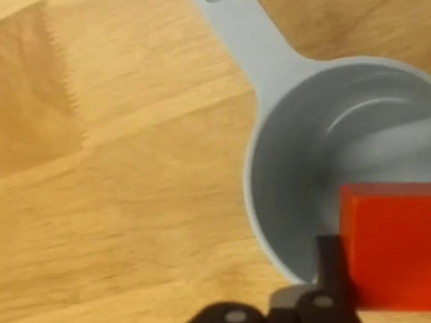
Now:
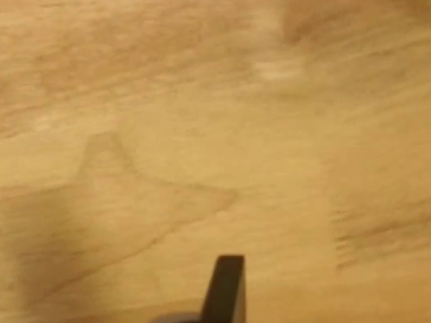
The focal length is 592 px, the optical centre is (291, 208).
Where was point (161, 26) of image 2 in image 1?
out of view
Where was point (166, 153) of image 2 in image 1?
out of view
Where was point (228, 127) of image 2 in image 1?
out of view
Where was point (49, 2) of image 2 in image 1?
out of view
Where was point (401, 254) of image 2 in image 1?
out of view
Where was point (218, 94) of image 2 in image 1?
out of view
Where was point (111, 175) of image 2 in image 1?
out of view
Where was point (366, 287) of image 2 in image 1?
out of view
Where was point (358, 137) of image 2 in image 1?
out of view
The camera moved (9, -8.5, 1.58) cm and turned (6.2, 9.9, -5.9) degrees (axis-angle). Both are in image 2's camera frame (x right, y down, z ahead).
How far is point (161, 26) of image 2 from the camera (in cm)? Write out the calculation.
Match in image 1: out of view, so can't triangulate
Estimated depth ≈ 23.1 cm
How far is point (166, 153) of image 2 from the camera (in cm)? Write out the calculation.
Match in image 1: out of view, so can't triangulate
Estimated depth ≈ 23.2 cm
